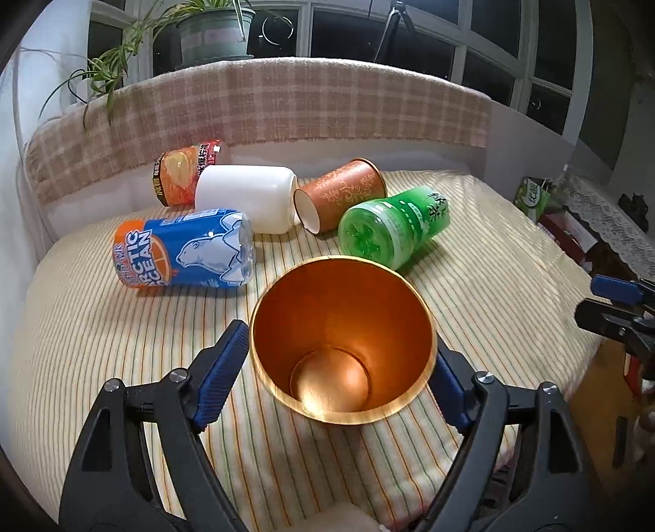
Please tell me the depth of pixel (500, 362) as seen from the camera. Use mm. 161
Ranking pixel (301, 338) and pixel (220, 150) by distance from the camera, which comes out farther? pixel (220, 150)
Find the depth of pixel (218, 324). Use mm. 180
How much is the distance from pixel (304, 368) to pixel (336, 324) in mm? 34
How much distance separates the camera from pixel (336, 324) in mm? 139
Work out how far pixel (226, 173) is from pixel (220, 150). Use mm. 78
